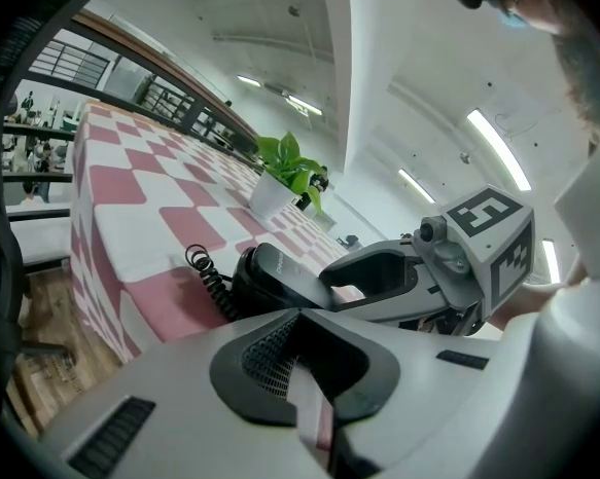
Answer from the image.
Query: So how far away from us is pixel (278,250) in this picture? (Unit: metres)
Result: 0.148 metres
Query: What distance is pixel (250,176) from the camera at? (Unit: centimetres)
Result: 76.5 centimetres
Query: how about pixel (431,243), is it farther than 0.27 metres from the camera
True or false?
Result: false
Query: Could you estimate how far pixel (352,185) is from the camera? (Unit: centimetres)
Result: 453.0 centimetres
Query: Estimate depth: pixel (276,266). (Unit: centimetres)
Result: 12.2 centimetres
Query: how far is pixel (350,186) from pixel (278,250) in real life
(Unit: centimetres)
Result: 496.8 centimetres
